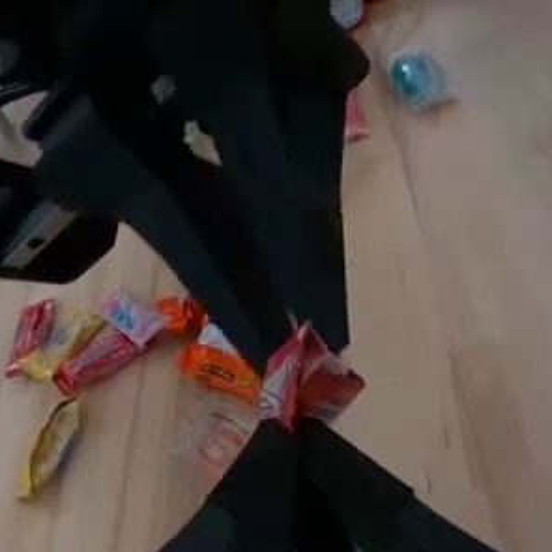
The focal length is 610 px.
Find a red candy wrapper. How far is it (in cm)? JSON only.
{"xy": [113, 352], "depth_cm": 34.3}
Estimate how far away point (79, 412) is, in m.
0.334
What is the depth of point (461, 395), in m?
0.270
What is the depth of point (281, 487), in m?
0.077
